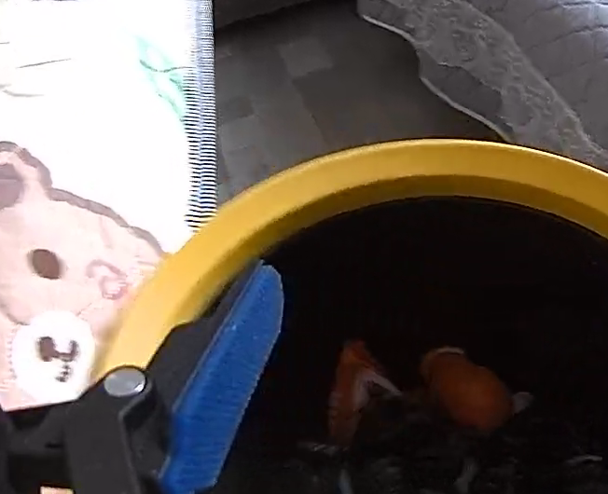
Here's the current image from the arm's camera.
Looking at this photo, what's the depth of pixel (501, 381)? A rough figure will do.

The camera is 31 centimeters from pixel (501, 381).

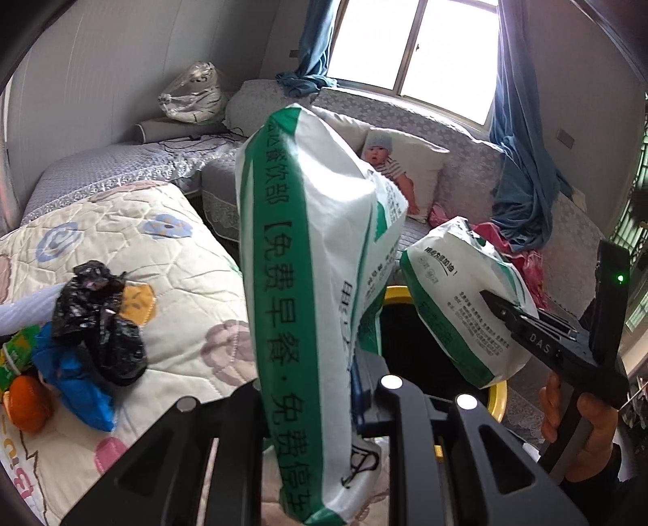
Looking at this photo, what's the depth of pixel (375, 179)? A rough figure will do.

The camera is 11 centimeters from pixel (375, 179).

